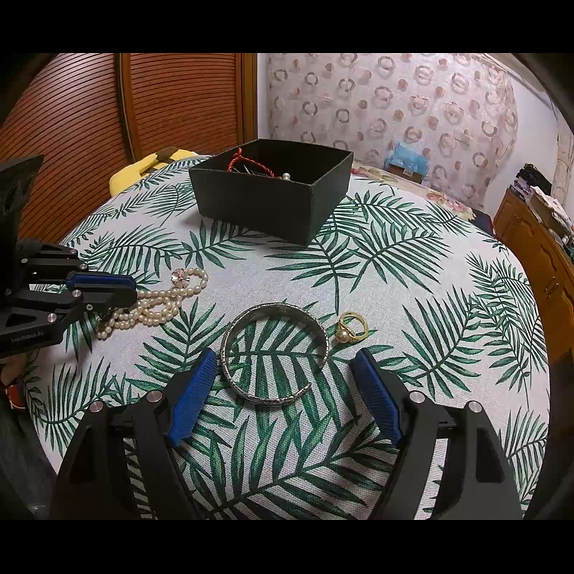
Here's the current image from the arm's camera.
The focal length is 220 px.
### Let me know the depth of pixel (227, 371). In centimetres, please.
It's 11.2 cm away.

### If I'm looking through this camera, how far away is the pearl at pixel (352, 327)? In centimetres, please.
13.5 cm, roughly.

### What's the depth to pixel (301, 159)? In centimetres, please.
Somewhere near 23.5 cm.

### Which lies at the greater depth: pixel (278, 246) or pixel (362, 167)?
Farther: pixel (362, 167)

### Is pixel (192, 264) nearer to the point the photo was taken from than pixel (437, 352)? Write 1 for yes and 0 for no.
0

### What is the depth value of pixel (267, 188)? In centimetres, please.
I'd estimate 15.4 cm.

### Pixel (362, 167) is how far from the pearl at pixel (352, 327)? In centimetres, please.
Best guess: 128.3 cm.

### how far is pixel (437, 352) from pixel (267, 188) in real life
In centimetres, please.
That's roughly 17.1 cm.

